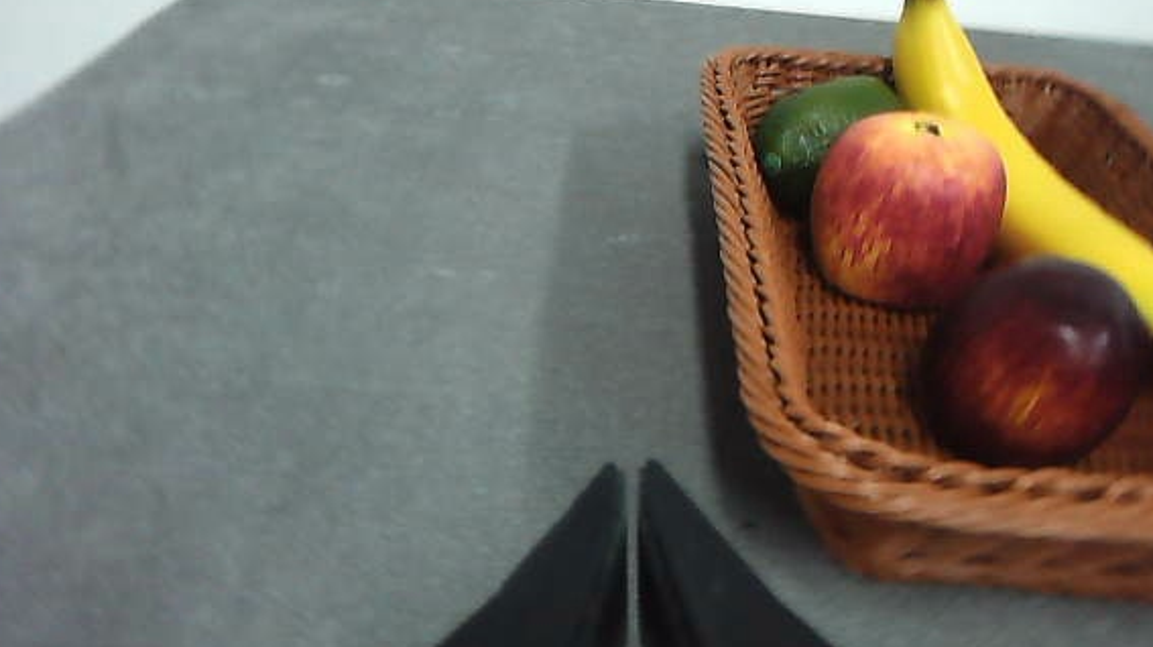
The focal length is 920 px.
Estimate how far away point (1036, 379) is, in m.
0.256
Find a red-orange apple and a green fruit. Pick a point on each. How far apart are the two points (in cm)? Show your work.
Red-orange apple: at (909, 194), depth ≈ 32.0 cm
Green fruit: at (796, 133), depth ≈ 38.4 cm
Gap in the image plane ≈ 4.1 cm
Depth gap = 38.4 - 32.0 = 6.4 cm
Straight-line distance = sqrt(gap in the image plane^2 + depth gap^2) = sqrt(4.1^2 + 6.4^2) = 7.6 cm
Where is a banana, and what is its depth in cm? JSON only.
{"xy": [1050, 216], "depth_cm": 35.2}
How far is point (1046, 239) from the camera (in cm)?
34.7
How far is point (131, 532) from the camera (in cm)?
24.7
